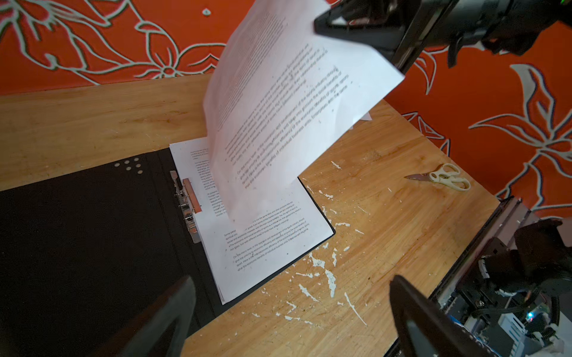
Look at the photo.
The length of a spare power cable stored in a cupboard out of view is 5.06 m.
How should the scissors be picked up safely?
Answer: They should be grasped by the handles, keeping clear of the blades.
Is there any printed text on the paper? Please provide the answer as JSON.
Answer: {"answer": true}
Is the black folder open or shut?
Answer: The black folder is lying open.
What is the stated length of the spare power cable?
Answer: The spare power cable is stated to be 5.06 m long.
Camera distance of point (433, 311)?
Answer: 7.1 cm
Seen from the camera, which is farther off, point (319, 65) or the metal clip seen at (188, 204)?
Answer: the metal clip seen at (188, 204)
